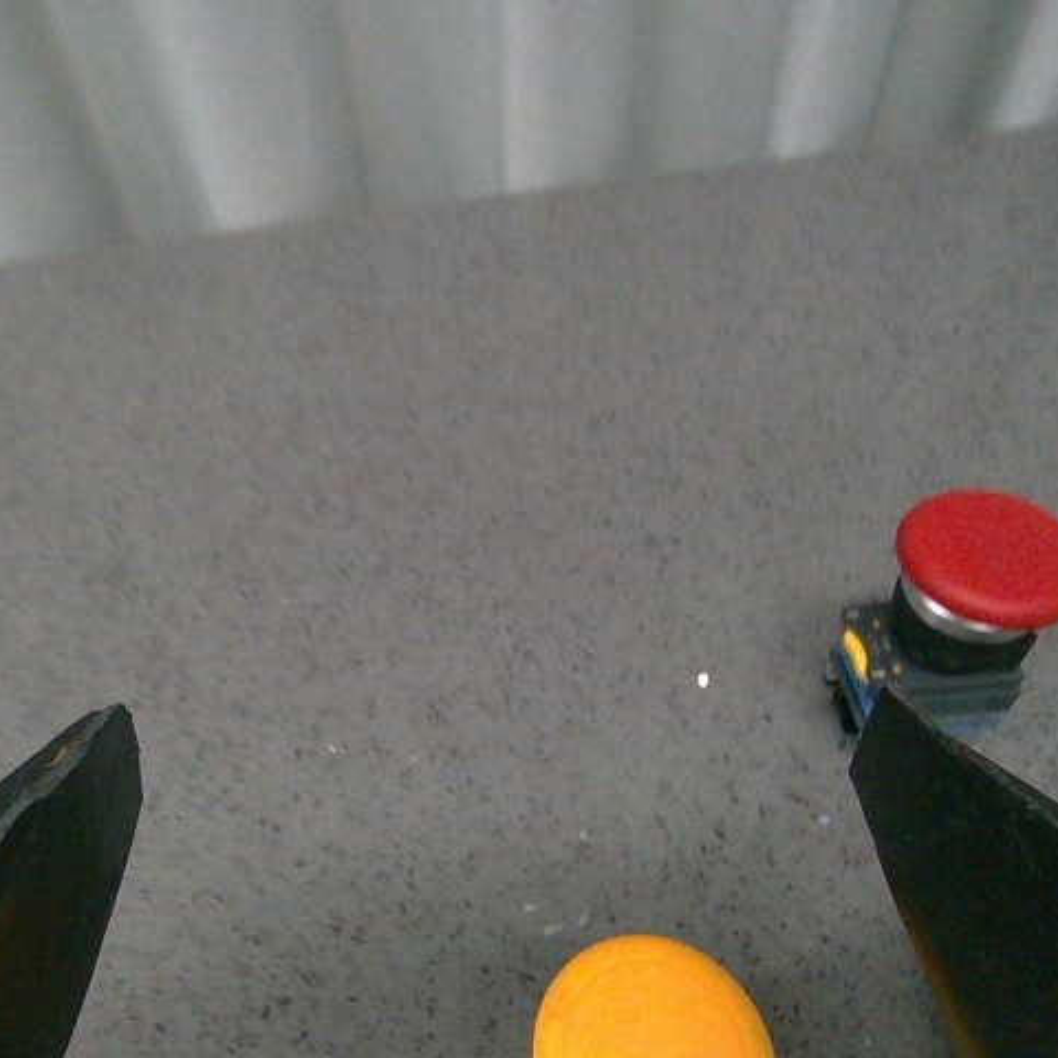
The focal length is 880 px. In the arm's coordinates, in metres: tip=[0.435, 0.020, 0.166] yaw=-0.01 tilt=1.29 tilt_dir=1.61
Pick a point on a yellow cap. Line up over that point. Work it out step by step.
Yellow cap: at (646, 997)
Spot straight below the gripper: (514, 1054)
Offset right in the picture ≈ 0.023 m
Offset up in the picture ≈ -0.009 m, after correcting for the viewing angle (in raw pixels, the point is above the landing spot)
Picture right, in the arm's axes = (cos(yaw), sin(yaw)) = (cos(-0.01), sin(-0.01)) = (1.000, -0.010)
Picture up, in the arm's axes = (-sin(yaw), cos(yaw)) = (0.010, 1.000)
Move = offset right × picture right + offset up × picture up = 0.023 × (1.000, -0.010) + (-0.009) × (0.010, 1.000) = (0.023, -0.009) m
Target = tip + move = (0.435, 0.020) + (0.023, -0.009) = (0.458, 0.011) m
Distance to move = √(0.023² + (-0.009)²) = 0.025 m
Lined up before the move (within 0.02 m)? 0.025 ≥ 0.02, so no
